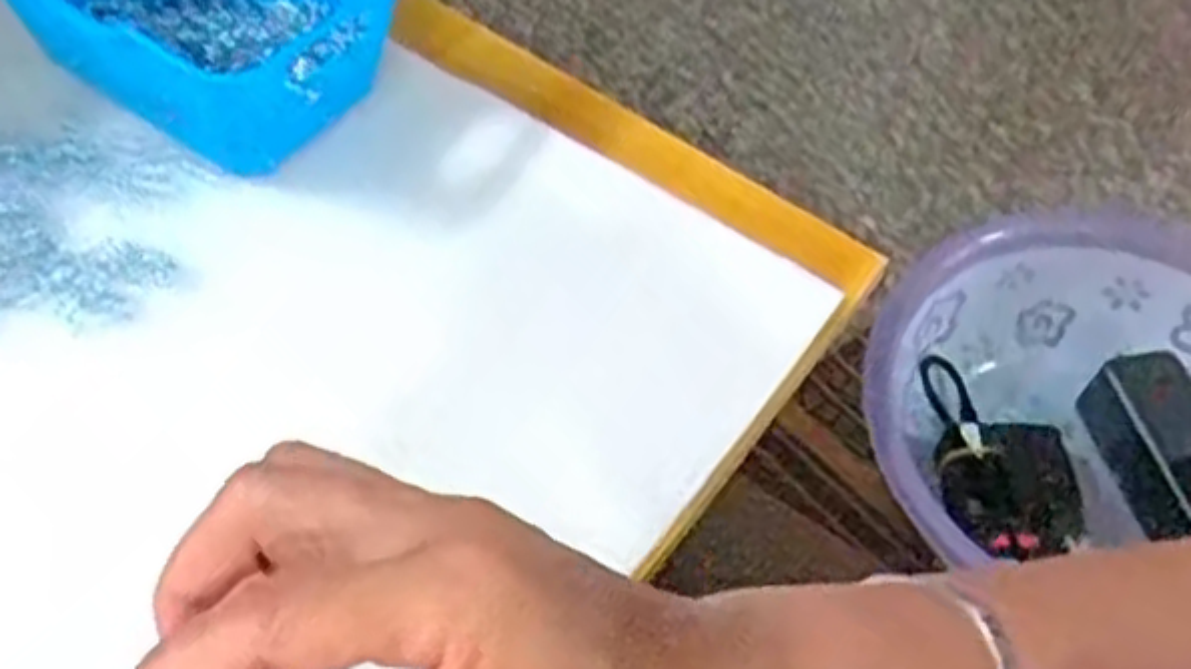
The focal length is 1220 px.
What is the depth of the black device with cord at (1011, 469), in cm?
75.1
